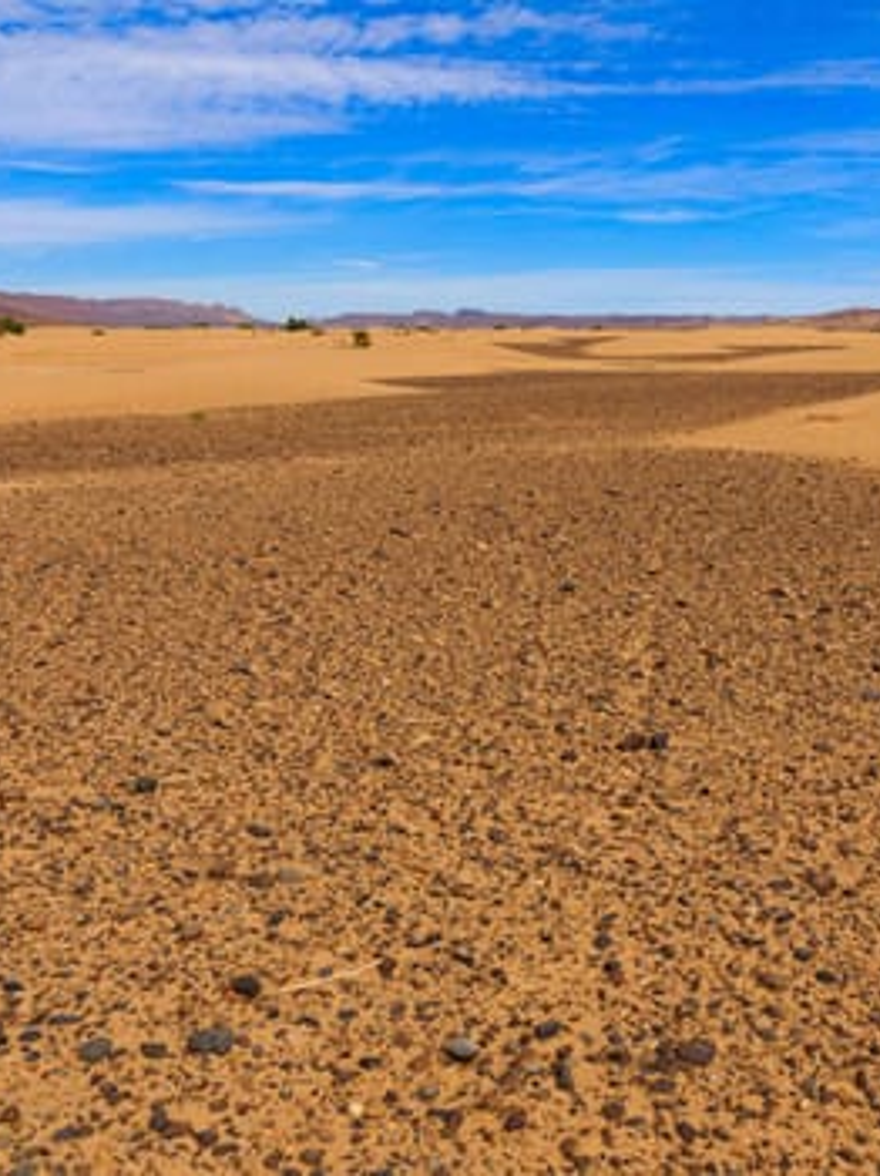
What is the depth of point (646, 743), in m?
5.785
